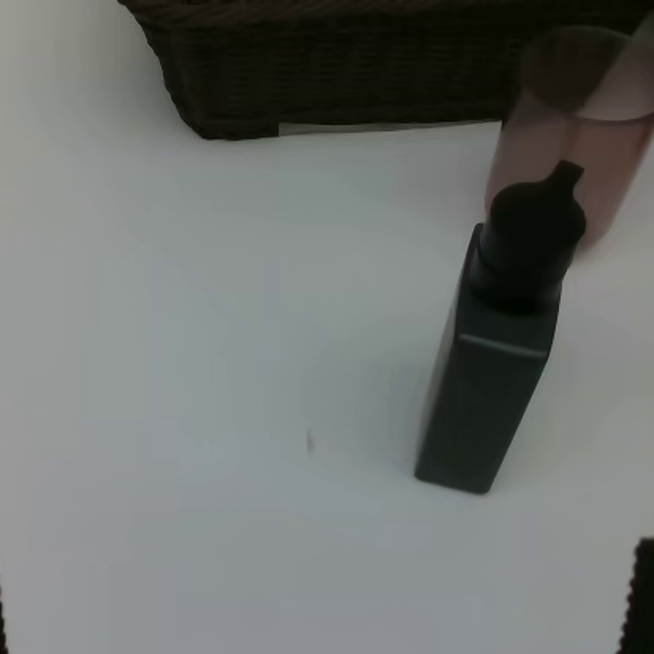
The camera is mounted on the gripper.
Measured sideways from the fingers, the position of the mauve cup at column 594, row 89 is 145 millimetres to the right.
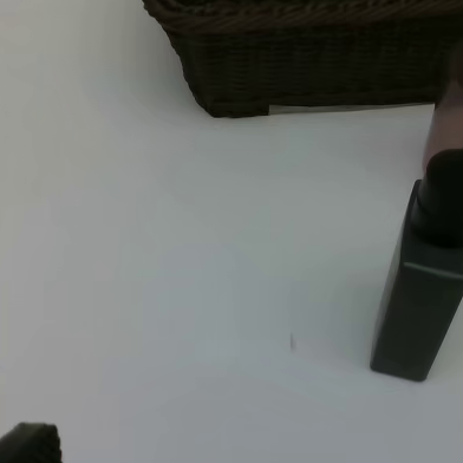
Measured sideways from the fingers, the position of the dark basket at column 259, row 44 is 13 millimetres to the left.
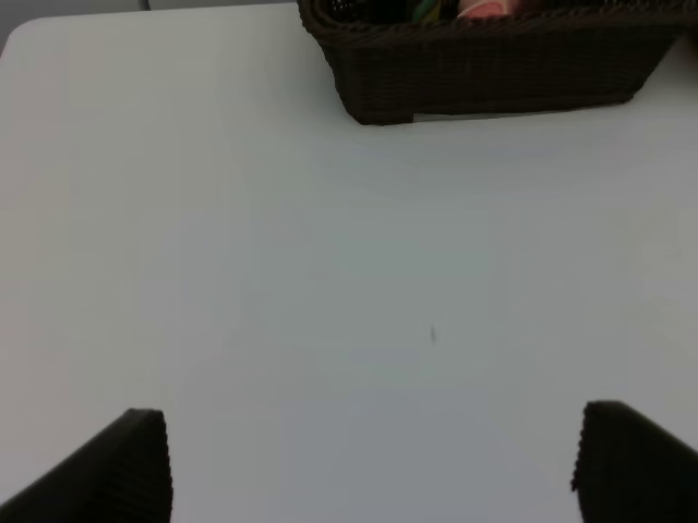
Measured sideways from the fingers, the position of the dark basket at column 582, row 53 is 161 millimetres to the right.
